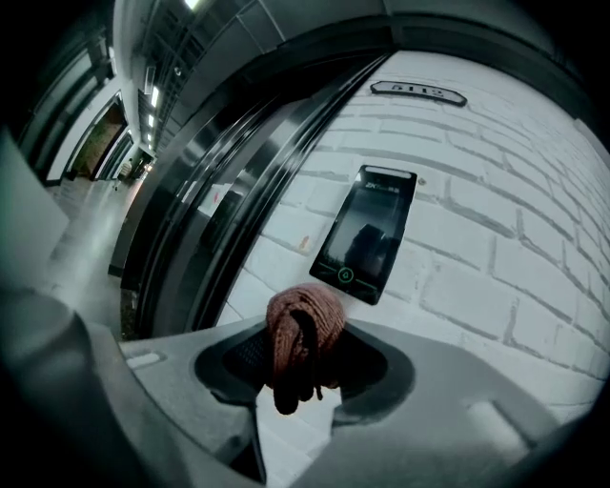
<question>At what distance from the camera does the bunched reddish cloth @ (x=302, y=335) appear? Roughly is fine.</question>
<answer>Maybe 8 cm.</answer>
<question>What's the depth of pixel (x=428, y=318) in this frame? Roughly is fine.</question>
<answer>That's 11 cm.</answer>
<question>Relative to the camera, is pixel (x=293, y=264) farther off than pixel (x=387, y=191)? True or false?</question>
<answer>true</answer>
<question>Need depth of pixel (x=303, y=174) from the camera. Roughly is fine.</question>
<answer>Roughly 24 cm from the viewpoint.</answer>
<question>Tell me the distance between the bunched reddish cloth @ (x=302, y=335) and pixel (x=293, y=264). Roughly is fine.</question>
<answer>Approximately 12 cm.</answer>
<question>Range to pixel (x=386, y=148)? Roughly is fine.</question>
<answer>Somewhere near 19 cm.</answer>
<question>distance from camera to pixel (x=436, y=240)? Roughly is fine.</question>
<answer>Looks like 13 cm.</answer>
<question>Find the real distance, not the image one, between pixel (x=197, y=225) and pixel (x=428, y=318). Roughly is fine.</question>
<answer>The distance is about 100 cm.</answer>
